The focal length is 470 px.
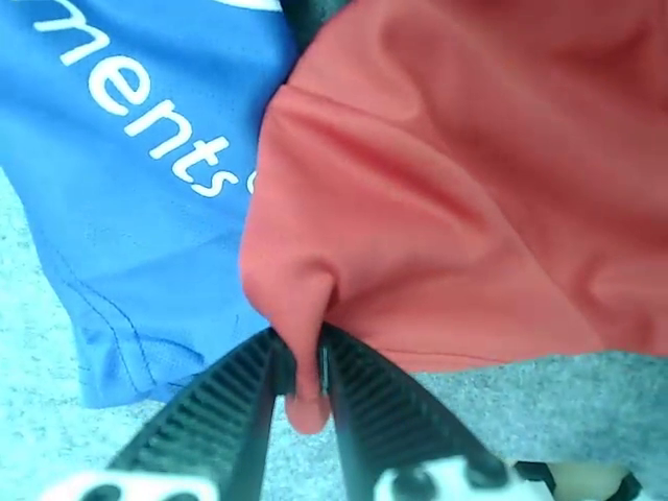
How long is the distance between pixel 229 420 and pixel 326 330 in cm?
4.5

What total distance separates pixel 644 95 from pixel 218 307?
0.502ft

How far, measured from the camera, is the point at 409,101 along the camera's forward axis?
0.128m

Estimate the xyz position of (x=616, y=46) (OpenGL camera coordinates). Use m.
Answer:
(0.082, 0.060, -0.137)

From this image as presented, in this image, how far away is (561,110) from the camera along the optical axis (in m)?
0.136

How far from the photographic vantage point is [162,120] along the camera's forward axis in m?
0.119

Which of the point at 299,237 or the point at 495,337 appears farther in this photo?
the point at 495,337

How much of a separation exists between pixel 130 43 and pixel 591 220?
0.140 metres

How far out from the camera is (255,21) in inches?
4.77

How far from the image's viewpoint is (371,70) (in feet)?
0.411

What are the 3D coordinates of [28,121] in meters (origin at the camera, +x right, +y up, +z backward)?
(-0.085, 0.036, -0.132)

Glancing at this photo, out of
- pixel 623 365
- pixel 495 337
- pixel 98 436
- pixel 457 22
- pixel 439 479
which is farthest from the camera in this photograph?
pixel 98 436

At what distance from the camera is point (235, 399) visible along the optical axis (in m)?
0.099

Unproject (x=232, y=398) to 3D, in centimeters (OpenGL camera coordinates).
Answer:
(-2.1, -3.1, -10.0)

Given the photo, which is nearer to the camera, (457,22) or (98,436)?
(457,22)

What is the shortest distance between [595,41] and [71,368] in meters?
0.226

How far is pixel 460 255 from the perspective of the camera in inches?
5.64

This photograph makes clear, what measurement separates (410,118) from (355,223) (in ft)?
0.107

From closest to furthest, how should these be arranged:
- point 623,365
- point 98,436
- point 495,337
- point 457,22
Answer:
point 457,22 → point 495,337 → point 623,365 → point 98,436

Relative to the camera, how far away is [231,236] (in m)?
0.154

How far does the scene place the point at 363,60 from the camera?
0.125 metres

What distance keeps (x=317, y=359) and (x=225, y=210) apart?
0.053 meters
